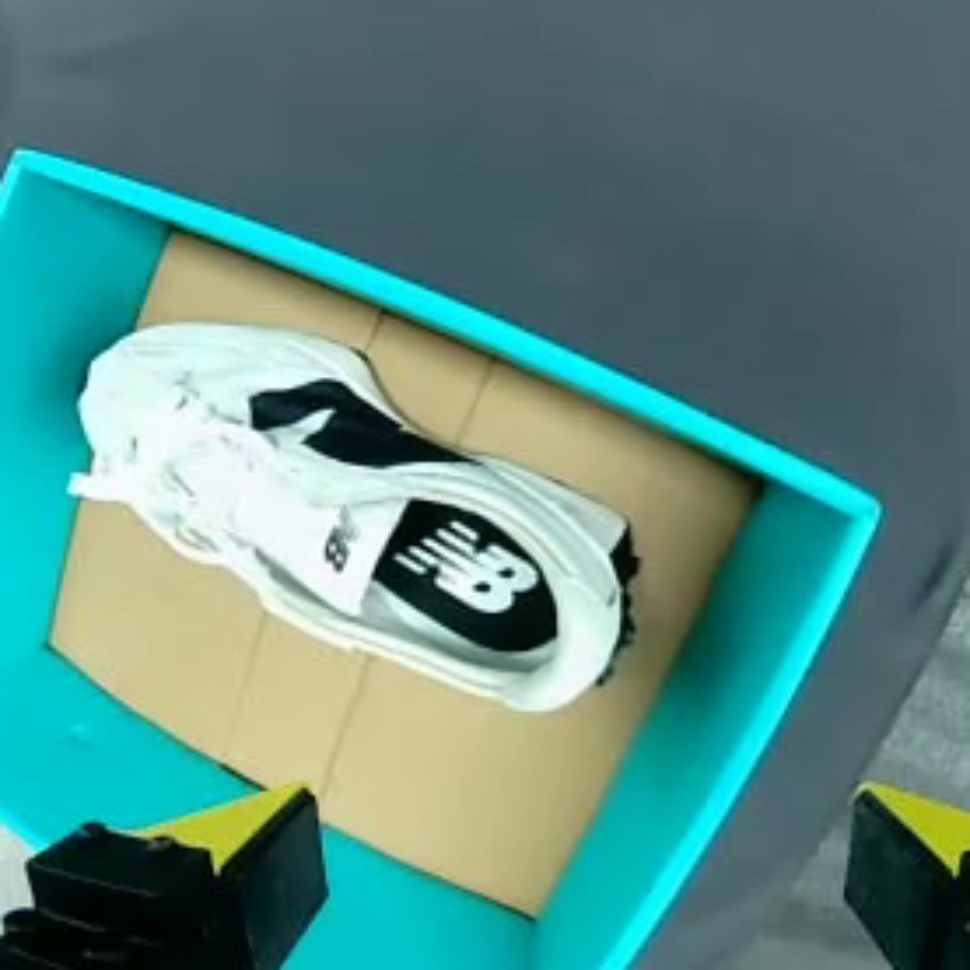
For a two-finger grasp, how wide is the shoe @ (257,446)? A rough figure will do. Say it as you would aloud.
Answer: Ninety-two millimetres
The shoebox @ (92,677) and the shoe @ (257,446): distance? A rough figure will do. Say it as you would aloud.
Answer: Two hundred fifty-two millimetres
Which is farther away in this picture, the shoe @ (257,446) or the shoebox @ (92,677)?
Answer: The shoebox
